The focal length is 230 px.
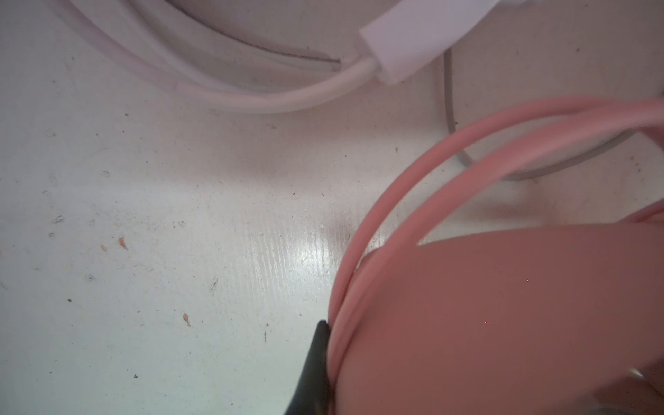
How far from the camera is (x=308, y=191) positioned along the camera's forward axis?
0.141 m

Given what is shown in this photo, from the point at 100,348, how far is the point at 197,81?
193mm

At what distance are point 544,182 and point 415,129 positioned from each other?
9.4 cm

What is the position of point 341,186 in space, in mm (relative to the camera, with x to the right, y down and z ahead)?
(5, -10, 141)

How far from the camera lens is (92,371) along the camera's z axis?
176 millimetres

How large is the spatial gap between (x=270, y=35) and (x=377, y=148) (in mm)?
77

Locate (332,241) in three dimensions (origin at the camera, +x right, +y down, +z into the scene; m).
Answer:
(0.000, 0.023, 0.153)

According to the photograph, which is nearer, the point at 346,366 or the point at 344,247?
the point at 346,366

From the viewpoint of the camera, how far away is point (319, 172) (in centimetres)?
13.8

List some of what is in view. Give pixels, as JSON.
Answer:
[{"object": "white headphones", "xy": [251, 93]}, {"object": "pink headband wires", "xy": [412, 187]}]

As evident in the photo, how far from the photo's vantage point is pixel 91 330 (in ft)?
0.536

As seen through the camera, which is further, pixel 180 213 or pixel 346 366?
pixel 180 213

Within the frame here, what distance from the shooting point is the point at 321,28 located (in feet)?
0.375

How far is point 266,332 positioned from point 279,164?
120 millimetres

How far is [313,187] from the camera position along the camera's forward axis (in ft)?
0.460

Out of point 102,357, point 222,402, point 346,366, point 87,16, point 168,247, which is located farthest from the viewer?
point 222,402

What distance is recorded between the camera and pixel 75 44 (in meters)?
0.110

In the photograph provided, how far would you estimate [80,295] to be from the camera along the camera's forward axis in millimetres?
154
